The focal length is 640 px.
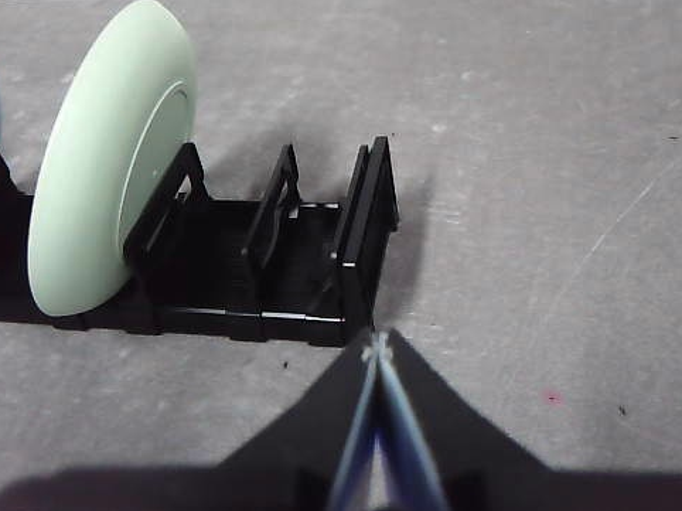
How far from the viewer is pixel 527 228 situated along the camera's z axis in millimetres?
446

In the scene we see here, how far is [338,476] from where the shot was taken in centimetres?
8.2

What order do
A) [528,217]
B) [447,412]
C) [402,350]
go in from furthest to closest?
[528,217] > [402,350] > [447,412]

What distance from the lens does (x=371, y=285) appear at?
1.337 feet

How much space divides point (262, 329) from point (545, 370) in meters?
0.17

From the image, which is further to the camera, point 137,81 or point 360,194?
point 360,194

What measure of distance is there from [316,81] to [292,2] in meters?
0.18

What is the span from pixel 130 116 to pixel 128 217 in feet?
0.23

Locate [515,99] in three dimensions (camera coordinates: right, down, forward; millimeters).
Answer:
(155, -138, 553)

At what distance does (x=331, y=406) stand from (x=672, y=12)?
67.3cm

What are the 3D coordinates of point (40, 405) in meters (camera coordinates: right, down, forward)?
(-0.183, 0.091, 0.409)

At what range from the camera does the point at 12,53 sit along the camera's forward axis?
748 mm

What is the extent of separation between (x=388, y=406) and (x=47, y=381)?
1.212ft

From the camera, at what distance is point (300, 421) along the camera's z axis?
9.2 centimetres

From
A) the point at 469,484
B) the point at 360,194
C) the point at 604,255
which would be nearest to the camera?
the point at 469,484

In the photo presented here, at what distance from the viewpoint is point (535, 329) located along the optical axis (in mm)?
388

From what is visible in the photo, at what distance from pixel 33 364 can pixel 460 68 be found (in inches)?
17.09

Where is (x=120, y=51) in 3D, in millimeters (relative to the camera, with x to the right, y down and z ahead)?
(-108, -101, 318)

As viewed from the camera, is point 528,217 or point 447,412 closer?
point 447,412

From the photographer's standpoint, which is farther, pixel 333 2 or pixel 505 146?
pixel 333 2

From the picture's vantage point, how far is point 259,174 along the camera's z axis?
1.759ft

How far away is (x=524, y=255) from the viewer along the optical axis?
43.0 cm

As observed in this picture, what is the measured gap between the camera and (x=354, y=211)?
1.250 feet
